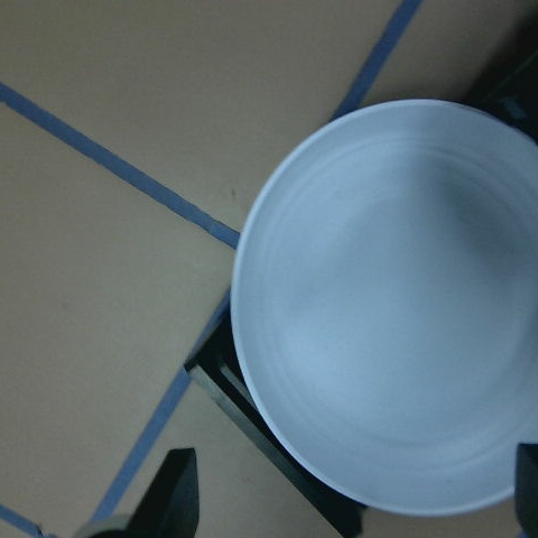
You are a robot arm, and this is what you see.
(1) How far to the side of the end effector does the white bowl at (425, 302) lie? Round it.
Solution: Right 2 in.
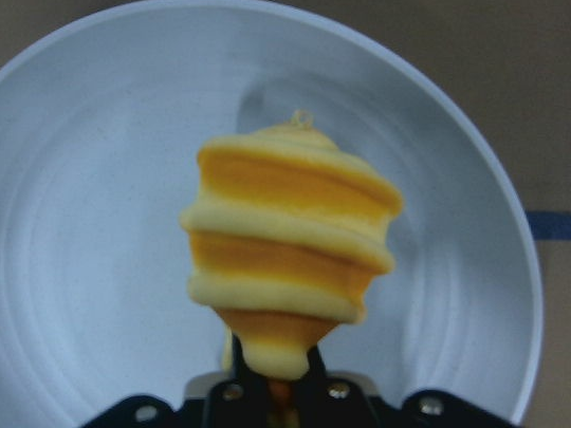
(2) How far to the side of the end effector does the white bowl at (57, 312) lie? Round it.
Solution: Left 3 in.
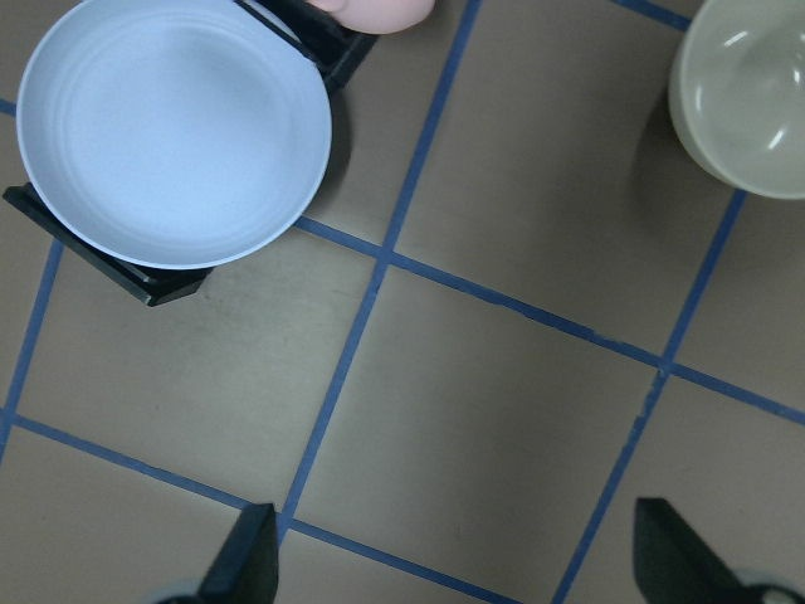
(3) How far to the side of the end effector does the white bowl at (174, 125) lie? Round it.
Solution: Left 7 in.
